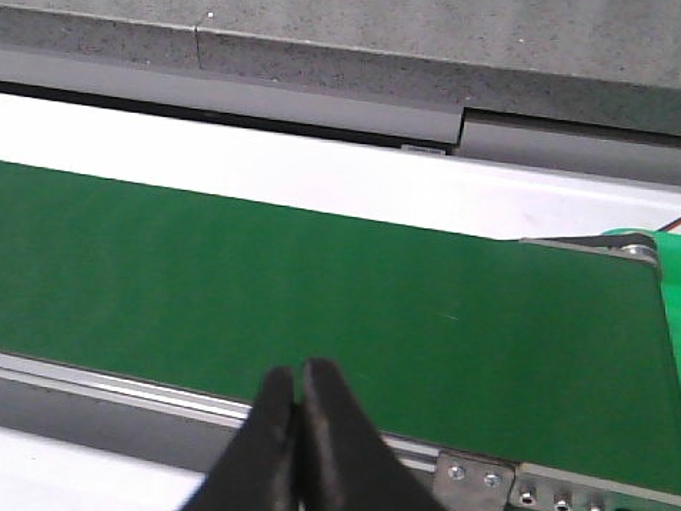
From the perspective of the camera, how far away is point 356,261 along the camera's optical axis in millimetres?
412

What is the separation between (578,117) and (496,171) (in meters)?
0.079

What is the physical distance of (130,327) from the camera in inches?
14.41

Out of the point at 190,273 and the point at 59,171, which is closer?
the point at 190,273

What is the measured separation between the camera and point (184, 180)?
1.901 feet

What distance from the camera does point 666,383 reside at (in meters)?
0.359

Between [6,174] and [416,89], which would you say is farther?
[416,89]

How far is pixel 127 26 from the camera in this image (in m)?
0.579

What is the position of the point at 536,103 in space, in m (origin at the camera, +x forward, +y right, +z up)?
(0.560, 0.153, 0.119)

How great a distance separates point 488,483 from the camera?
33.0 cm

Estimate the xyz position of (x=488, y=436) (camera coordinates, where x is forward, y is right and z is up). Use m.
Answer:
(0.331, 0.067, -0.082)

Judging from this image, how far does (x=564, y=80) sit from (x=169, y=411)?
38.2cm

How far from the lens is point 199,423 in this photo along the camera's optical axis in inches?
13.90

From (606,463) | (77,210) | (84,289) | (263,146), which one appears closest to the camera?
(606,463)

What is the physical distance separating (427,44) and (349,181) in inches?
4.98

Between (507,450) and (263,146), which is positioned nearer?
(507,450)

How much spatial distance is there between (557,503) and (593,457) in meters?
0.026

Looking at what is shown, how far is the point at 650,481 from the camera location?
0.319 meters

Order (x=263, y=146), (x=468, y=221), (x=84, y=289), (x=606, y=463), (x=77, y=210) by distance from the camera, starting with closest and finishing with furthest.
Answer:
(x=606, y=463) < (x=84, y=289) < (x=77, y=210) < (x=468, y=221) < (x=263, y=146)

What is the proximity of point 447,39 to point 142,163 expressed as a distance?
0.277m

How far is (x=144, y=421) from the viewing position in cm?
36.4

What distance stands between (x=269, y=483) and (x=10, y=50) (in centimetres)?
65.1

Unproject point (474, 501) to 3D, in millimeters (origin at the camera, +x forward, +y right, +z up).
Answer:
(341, 62, -115)
